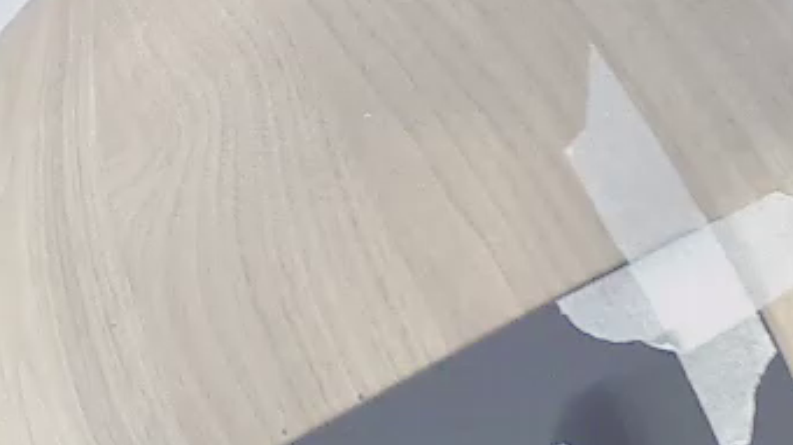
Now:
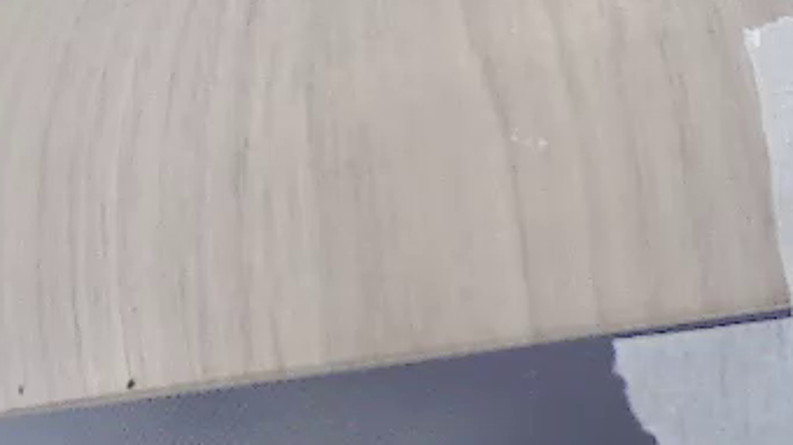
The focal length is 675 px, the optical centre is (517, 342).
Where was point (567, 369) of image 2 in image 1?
[542, 318]
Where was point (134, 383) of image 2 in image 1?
[362, 394]
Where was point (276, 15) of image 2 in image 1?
[368, 220]
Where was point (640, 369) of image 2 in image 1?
[571, 308]
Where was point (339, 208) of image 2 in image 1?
[432, 291]
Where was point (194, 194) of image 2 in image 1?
[366, 305]
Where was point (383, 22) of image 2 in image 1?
[417, 211]
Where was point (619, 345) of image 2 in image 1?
[559, 302]
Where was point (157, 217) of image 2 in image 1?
[351, 320]
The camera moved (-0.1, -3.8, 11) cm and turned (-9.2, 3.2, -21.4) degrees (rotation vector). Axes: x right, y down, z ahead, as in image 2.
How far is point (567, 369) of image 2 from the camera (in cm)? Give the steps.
Match in image 1: (542, 318)
Lens distortion: small
Corrected for the turn = (542, 318) rotated by (9.2, -3.2, 21.4) degrees = (533, 215)
Parallax in y = 215 − 369 = -154 px
Pixels from centre = 215 − 342 = -127 px
Depth = (focal length × move down − pixels from centre × move ahead) ÷ parallax = (675 × (-3.8) − (-127) × 11) ÷ (-154) = (-2565 − (-1397)) ÷ (-154) = -1168 ÷ (-154) = 7.6 cm
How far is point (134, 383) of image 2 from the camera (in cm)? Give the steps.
Match in image 1: (362, 394)
Lens distortion: too large to triangulate
Depth by eye ≈ 7.0 cm
